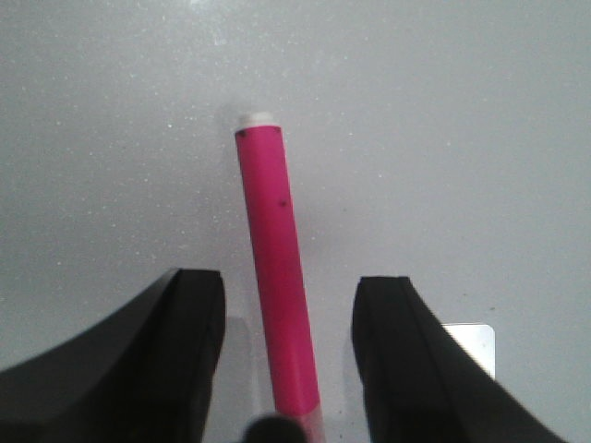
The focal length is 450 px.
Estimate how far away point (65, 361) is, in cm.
7.0
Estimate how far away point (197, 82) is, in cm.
15.9
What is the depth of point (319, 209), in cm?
16.2
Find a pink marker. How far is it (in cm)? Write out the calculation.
Pixel: (259, 140)
Edge pixels: (257, 282), (302, 275)
Apparent span = √((302 − 257)² + (282 − 275)²) = 46 px
Real span ≈ 1.5 cm
Depth = focal length × real span / apparent span = 450 × 1.5 / 46 = 14.7 cm
